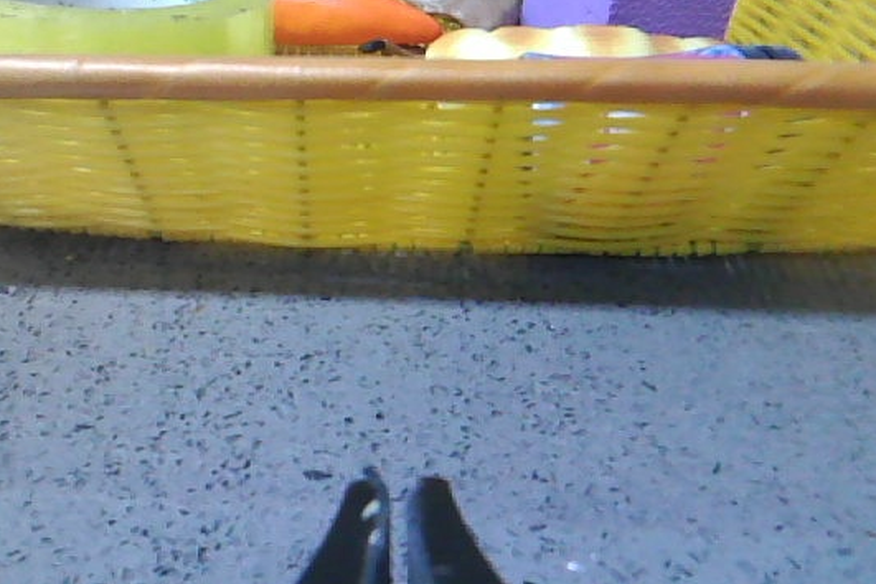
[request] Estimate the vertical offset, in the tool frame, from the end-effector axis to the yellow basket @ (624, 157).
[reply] Up: 38 mm.
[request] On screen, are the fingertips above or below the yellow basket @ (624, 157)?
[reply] Below.
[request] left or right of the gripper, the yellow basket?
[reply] Right.
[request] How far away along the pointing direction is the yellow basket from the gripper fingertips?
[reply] 99 mm.
